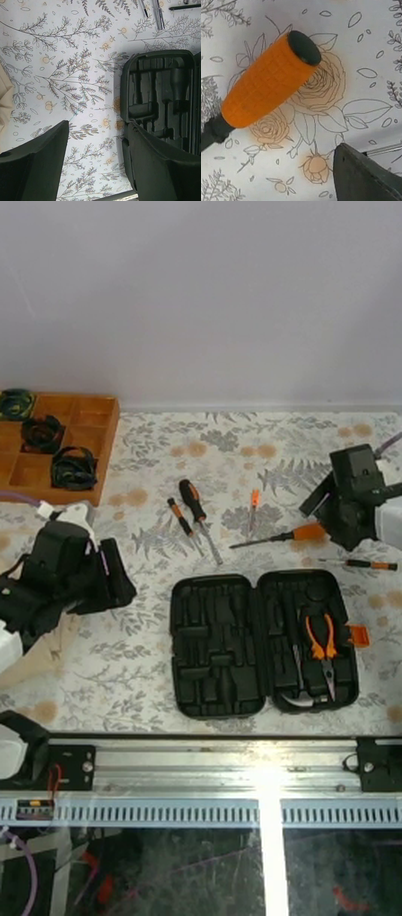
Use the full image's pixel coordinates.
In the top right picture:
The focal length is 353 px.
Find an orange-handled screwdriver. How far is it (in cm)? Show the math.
Position in the image: (267, 80)
Opposite edges: (235, 83), (265, 114)
Span in the image = sqrt((265 - 235)^2 + (114 - 83)^2) = 43 px
Physical span ≈ 2.3 cm
Distance = focal length * physical span / span in the image = 353 * 2.3 / 43 = 18.9 cm
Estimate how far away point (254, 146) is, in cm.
22.5
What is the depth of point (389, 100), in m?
0.18
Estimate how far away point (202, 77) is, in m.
0.22
